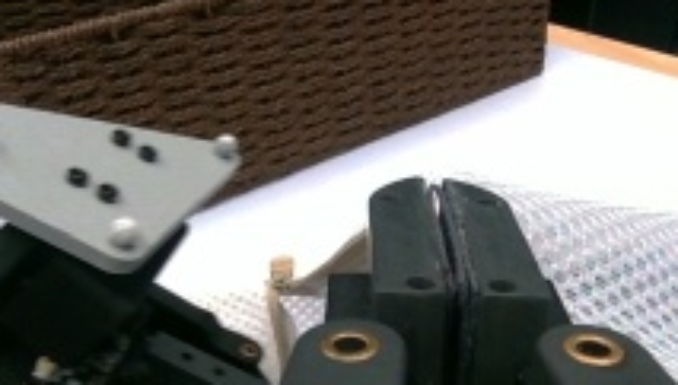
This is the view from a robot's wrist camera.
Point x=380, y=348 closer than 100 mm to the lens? yes
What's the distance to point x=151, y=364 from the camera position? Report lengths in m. 0.20 m.
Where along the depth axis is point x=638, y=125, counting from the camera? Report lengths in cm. Roughly 45 cm.
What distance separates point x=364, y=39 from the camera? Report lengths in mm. I'd estimate 426 mm.
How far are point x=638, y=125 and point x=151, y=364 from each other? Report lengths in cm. 37 cm or so.
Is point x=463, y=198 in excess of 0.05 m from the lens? yes
